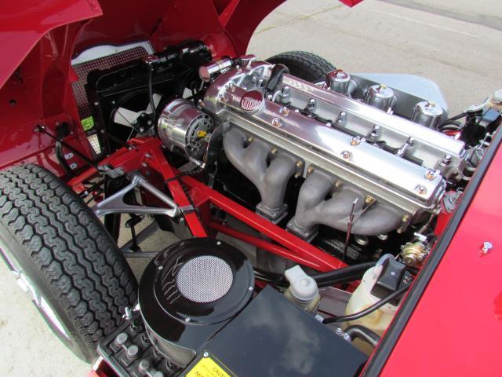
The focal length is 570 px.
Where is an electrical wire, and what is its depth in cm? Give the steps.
Location: (369, 308)
Edges: (325, 323), (410, 284)
Apparent span = √((410 - 325)² + (323 - 284)²) = 94 px
Actual span ≈ 16.0 cm
Depth = focal length × actual span / apparent span = 570 × 16.0 / 94 = 97.0 cm
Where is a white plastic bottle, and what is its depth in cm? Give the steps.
Location: (367, 301)
Edges: (366, 353), (382, 256)
Apparent span = √((382 - 366)² + (353 - 256)²) = 98 px
Actual span ≈ 17.7 cm
Depth = focal length × actual span / apparent span = 570 × 17.7 / 98 = 102.9 cm
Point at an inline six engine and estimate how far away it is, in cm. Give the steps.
Location: (323, 145)
Edges: (168, 105), (457, 178)
Apparent span = √((457 - 168)² + (178 - 105)²) = 298 px
Actual span ≈ 69.5 cm
Depth = focal length × actual span / apparent span = 570 × 69.5 / 298 = 132.9 cm
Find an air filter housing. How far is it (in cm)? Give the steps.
Location: (192, 294)
Edges: (154, 345), (230, 246)
Apparent span = √((230 - 154)² + (345 - 246)²) = 125 px
Actual span ≈ 21.6 cm
Depth = focal length × actual span / apparent span = 570 × 21.6 / 125 = 98.5 cm
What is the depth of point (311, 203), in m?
1.275
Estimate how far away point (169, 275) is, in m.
1.012
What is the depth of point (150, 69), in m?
1.511
